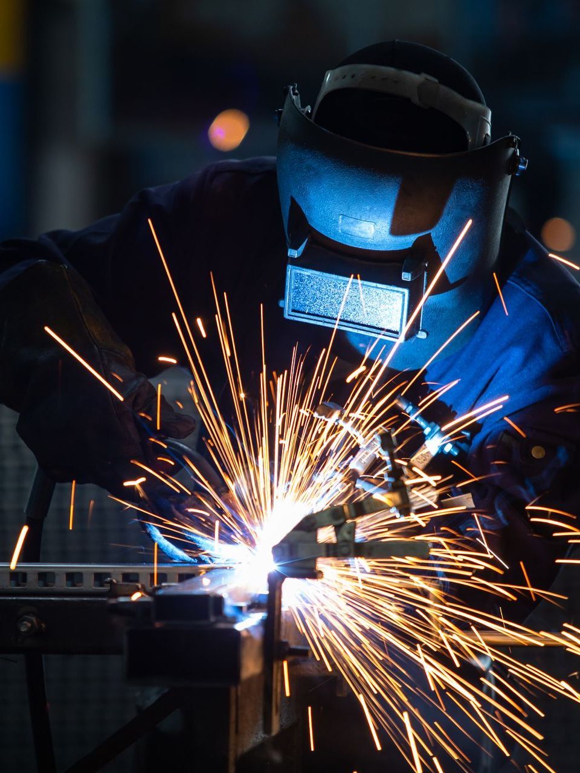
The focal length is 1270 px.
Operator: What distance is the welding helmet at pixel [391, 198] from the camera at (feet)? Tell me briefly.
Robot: It's 4.3 feet away.
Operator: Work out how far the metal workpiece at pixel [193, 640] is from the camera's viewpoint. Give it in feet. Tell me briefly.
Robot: It's 3.3 feet away.
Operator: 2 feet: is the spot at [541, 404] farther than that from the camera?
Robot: Yes
